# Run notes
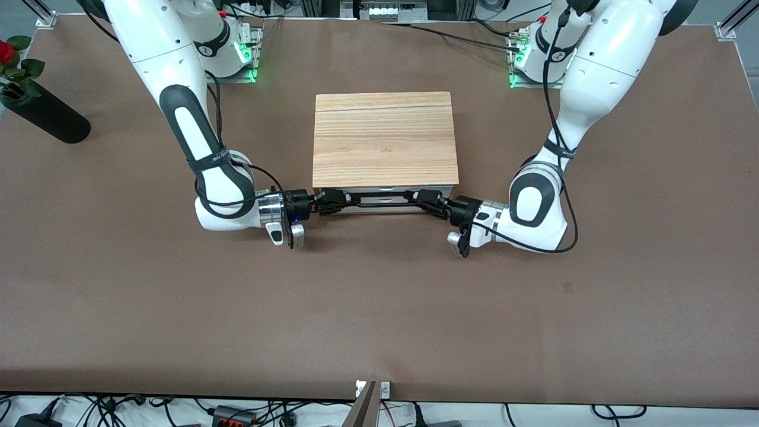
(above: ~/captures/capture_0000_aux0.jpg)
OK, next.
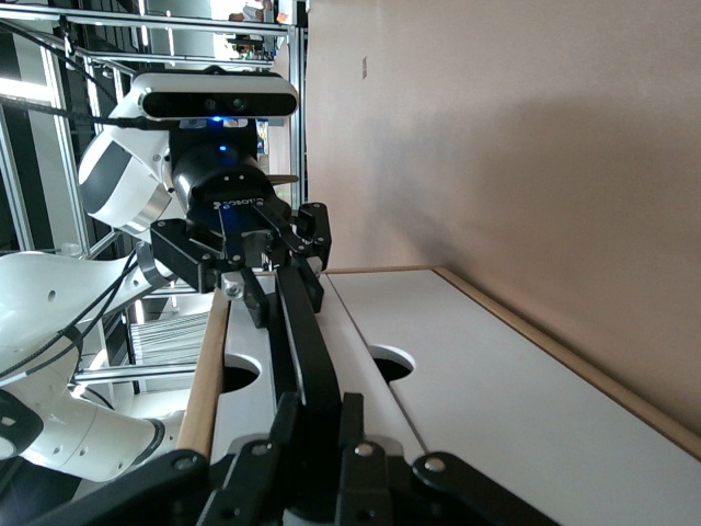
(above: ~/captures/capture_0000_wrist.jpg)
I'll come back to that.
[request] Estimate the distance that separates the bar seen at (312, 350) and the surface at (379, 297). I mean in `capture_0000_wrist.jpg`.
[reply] 14.2 centimeters
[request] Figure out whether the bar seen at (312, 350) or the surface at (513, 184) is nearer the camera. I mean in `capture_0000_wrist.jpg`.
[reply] the bar seen at (312, 350)
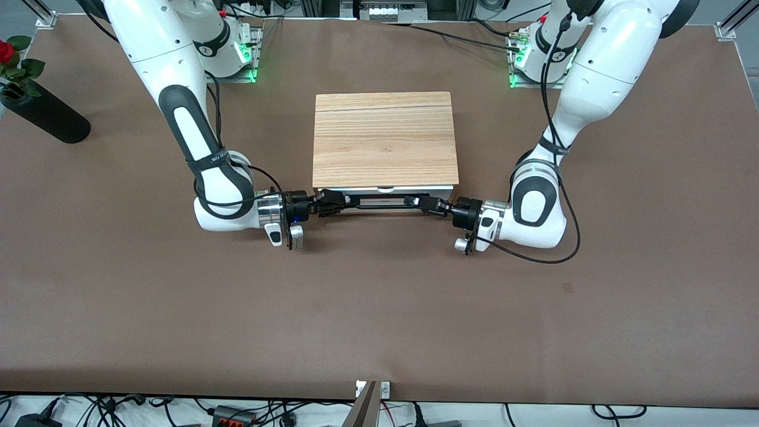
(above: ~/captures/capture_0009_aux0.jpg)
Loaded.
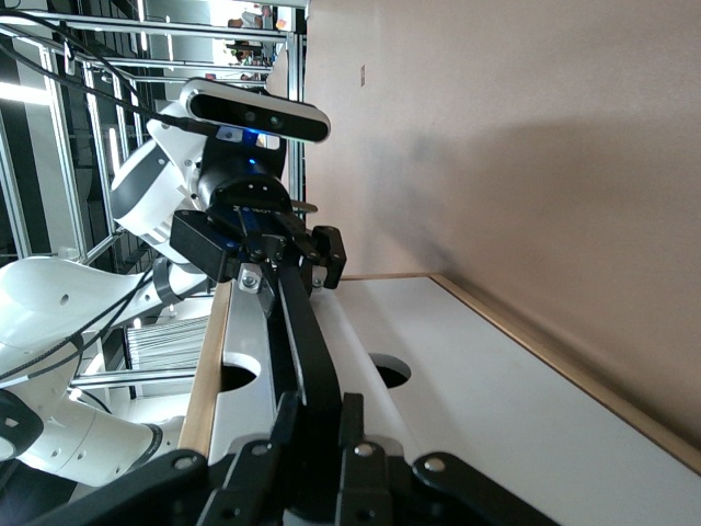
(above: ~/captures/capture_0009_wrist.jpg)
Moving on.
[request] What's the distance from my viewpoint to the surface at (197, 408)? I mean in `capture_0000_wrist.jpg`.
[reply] 17.5 centimeters
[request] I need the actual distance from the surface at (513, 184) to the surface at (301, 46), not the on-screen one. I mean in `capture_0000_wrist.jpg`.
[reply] 170.1 centimeters
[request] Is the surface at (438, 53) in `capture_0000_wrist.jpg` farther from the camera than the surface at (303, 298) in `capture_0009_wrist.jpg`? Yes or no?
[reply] yes
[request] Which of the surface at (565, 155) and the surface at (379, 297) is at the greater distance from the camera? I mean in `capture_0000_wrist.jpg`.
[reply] the surface at (379, 297)
